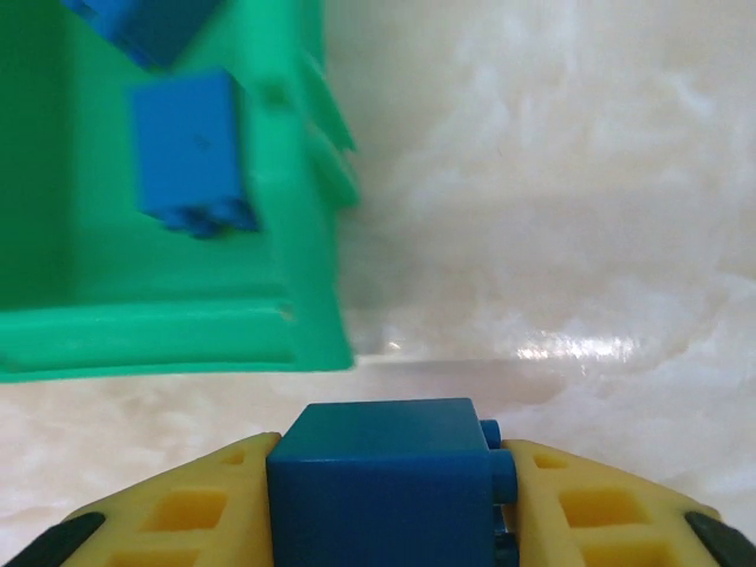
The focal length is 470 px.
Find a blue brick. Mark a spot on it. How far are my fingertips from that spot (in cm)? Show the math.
Where the fingertips would meet: at (381, 464), depth ~ 9.3 cm
Blue brick: at (380, 473), depth ~ 7.6 cm
Ahead = object depth - fingertip depth = 7.6 - 9.3 = -1.7 cm
Right of the fingertips ~ 0.0 cm
Down from the fingertips ~ -0.5 cm
Total distance = sqrt(ahead**2 + right**2 + down**2) = sqrt((-1.7)**2 + 0.0**2 + (-0.5)**2) = 1.8 cm
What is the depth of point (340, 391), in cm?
15.9
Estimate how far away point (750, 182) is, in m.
0.143
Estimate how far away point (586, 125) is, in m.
0.151
